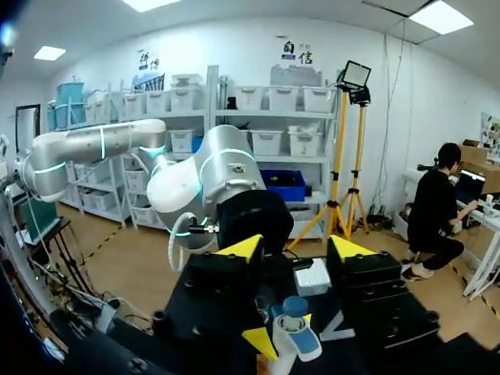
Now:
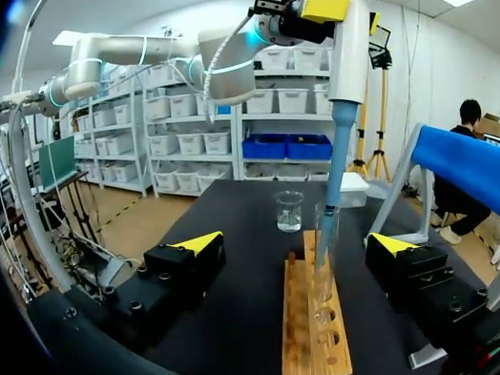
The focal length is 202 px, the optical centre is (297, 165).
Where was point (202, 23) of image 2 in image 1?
[180, 49]
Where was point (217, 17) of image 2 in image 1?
[194, 43]
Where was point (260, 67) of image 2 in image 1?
[234, 105]
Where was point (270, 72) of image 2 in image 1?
[244, 112]
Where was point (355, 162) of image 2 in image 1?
[329, 203]
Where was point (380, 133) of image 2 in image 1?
[355, 172]
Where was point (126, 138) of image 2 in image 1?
[104, 168]
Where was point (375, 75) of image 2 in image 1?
[353, 111]
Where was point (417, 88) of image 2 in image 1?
[395, 120]
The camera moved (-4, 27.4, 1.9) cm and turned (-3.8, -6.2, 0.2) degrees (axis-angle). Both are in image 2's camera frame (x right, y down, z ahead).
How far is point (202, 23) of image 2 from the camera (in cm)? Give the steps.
Match in image 1: (180, 49)
Lens distortion: too large to triangulate
Depth ≈ 195.9 cm
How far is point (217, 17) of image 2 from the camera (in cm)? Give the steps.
Match in image 1: (194, 43)
Lens distortion: too large to triangulate
Depth ≈ 194.6 cm
